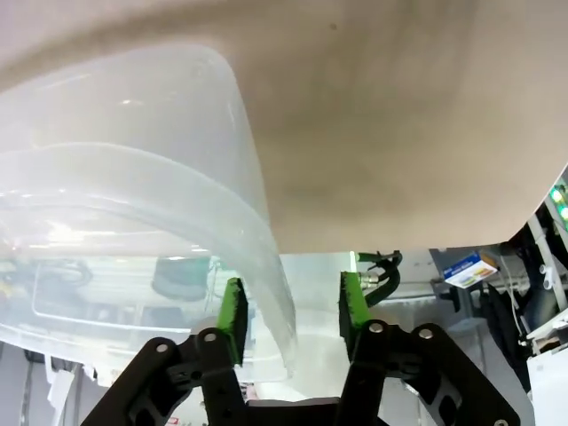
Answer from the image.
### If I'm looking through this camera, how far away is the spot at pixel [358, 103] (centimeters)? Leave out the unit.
14.4

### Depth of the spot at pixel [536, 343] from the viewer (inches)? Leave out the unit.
39.8

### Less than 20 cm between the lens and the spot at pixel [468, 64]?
Yes.

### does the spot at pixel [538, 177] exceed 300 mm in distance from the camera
No.

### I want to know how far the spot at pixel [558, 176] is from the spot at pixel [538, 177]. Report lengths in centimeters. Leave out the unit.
2.2

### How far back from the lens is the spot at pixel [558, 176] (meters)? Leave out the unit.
0.175

